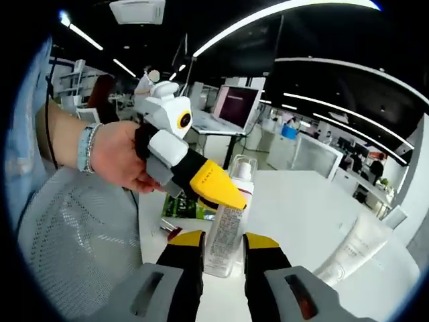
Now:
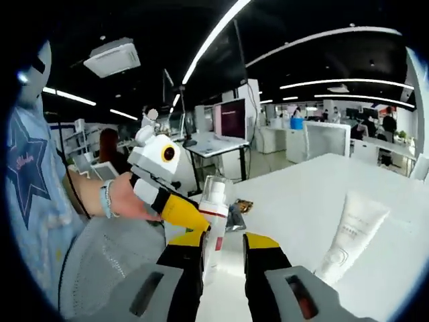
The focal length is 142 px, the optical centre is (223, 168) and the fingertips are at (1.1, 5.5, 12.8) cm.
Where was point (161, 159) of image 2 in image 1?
[176, 123]
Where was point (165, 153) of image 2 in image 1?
[182, 119]
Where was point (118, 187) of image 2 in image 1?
[106, 135]
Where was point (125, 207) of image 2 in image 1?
[104, 163]
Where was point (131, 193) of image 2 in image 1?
[122, 147]
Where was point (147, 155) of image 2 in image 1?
[166, 110]
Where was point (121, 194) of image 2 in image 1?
[107, 145]
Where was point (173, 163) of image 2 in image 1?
[184, 131]
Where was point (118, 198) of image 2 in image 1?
[101, 149]
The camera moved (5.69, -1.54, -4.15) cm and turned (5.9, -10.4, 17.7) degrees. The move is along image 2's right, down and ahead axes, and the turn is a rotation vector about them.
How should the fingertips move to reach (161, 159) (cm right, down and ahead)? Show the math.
In image 1: (176, 123)
Lens distortion: small
With the camera's turn undone = (176, 123) rotated by (-5.9, 10.4, -17.7) degrees = (195, 152)
Shift in x = 195 − 161 = 34 px
Pixels from centre = 195 − 223 = -28 px
Depth = (focal length × move right − pixels from centre × move ahead) / shift = (142 × 5.69 − (-28) × (-4.15)) / 34 = (807.98 − 116.2) / 34 = 691.78 / 34 = 20.3 cm
Right of the camera ≈ -9.5 cm
Down from the camera ≈ -1.3 cm
Offset = (right, down, depth) − fingertips = (-9.5, -1.3, 20.3) − (1.1, 5.5, 12.8) = (-10.6, -6.8, 7.5) cm
Would closing now pinch that exact spot? no
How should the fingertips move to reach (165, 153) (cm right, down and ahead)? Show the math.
In image 1: (182, 119)
Lens distortion: small
With the camera's turn undone = (182, 119) rotated by (-5.9, 10.4, -17.7) degrees = (199, 146)
Shift in x = 199 − 165 = 34 px
Pixels from centre = 199 − 223 = -24 px
Depth = (focal length × move right − pixels from centre × move ahead) / shift = (142 × 5.69 − (-24) × (-4.15)) / 34 = (807.98 − 99.6) / 34 = 708.38 / 34 = 20.8 cm
Right of the camera ≈ -9.0 cm
Down from the camera ≈ -2.2 cm
Offset = (right, down, depth) − fingertips = (-9.0, -2.2, 20.8) − (1.1, 5.5, 12.8) = (-10.1, -7.7, 8.0) cm
Would closing now pinch that exact spot? no
